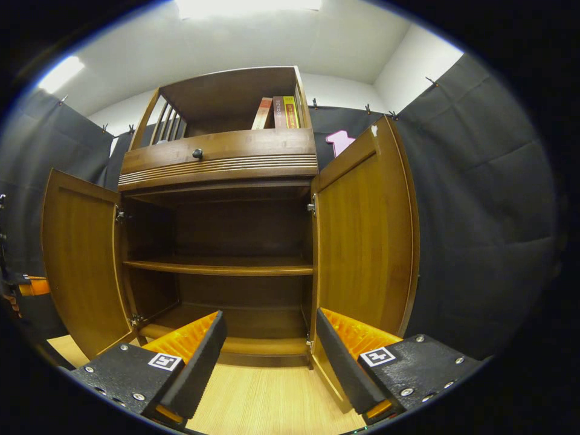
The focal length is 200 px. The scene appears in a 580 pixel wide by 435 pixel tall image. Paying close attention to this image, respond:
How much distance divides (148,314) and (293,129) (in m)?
0.83

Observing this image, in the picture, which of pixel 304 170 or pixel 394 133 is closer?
pixel 394 133

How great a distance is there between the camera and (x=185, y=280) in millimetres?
770

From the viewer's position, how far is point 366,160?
0.711 ft

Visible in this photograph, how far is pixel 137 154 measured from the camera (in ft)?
1.36

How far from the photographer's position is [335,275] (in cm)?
33.0

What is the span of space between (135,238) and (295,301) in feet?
2.32

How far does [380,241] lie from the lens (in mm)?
198

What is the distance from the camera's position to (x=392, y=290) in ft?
0.54

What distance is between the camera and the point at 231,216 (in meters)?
0.80

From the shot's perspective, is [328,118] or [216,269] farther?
[328,118]

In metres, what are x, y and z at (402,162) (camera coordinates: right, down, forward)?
(0.108, -0.059, 0.155)

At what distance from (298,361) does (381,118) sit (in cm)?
70.0

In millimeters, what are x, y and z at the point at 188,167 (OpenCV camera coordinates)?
(-251, -147, 421)

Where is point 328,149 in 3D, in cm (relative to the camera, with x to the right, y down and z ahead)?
(23.0, -43.4, 102.3)

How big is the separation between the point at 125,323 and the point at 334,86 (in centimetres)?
255.6

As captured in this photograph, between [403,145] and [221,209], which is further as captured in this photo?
[221,209]

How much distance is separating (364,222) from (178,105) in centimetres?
98.0

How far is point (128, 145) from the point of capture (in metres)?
0.87

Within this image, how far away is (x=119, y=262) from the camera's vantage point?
1.267 feet

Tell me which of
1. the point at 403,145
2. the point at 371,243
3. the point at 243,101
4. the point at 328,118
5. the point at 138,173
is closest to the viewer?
the point at 403,145

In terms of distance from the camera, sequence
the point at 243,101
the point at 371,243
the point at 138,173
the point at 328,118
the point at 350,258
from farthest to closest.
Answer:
the point at 328,118 → the point at 243,101 → the point at 138,173 → the point at 350,258 → the point at 371,243

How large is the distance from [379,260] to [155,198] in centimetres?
61.5
